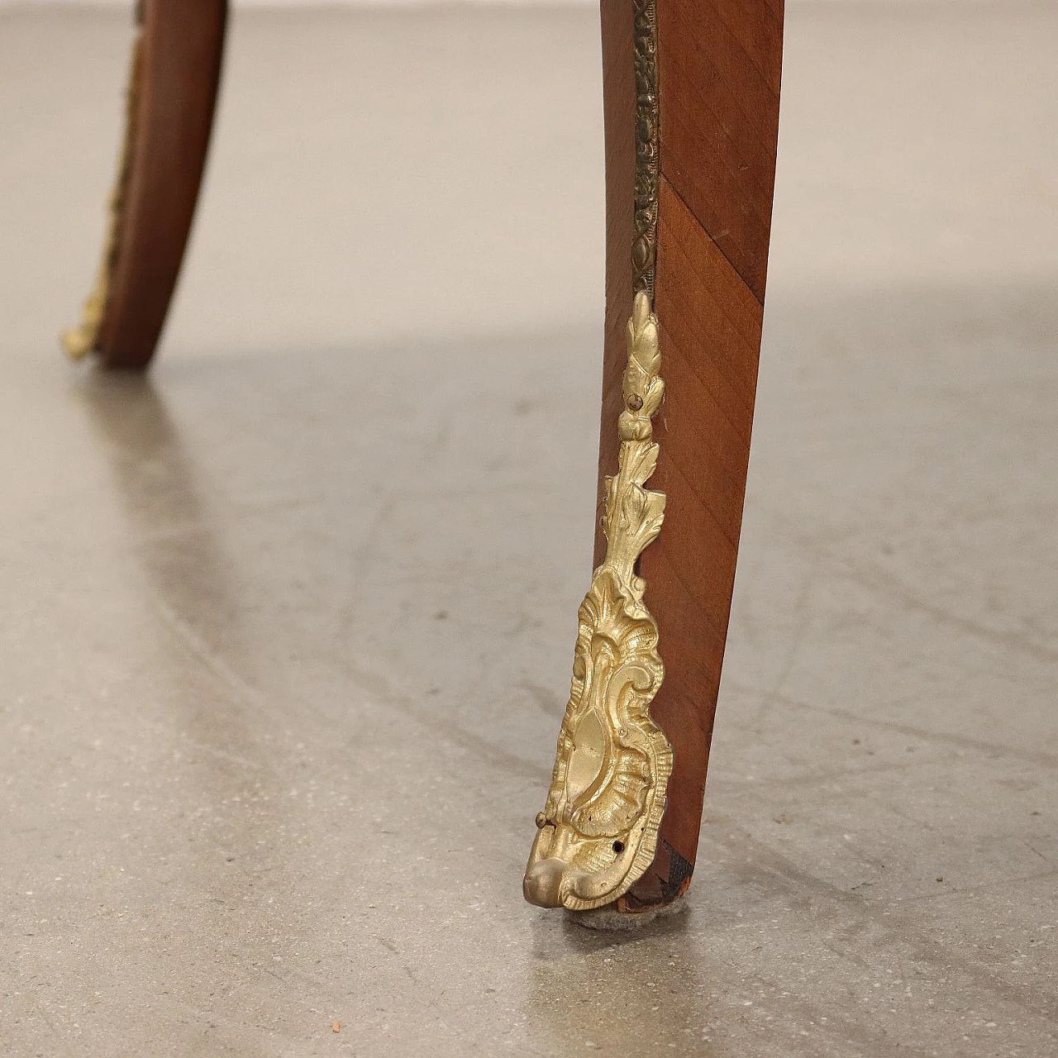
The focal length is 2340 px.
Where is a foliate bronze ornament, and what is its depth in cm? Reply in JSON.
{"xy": [612, 680], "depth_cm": 64.7}
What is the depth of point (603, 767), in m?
0.65
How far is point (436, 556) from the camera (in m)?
0.90
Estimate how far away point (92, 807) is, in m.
0.72
